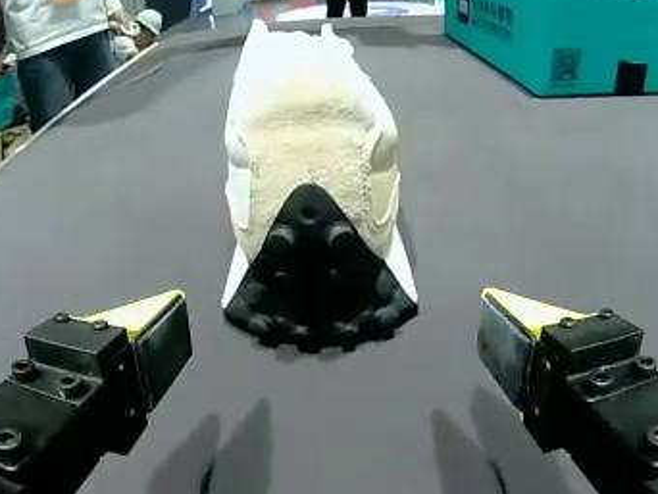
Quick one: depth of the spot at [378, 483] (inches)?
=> 5 in.
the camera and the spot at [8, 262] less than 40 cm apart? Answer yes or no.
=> Yes
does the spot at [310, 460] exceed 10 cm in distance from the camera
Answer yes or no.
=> Yes
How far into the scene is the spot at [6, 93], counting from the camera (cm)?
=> Depth: 168 cm.
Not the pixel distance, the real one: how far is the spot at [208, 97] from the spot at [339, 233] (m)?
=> Looks like 0.40 m.
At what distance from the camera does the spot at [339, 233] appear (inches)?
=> Roughly 6 in from the viewpoint.
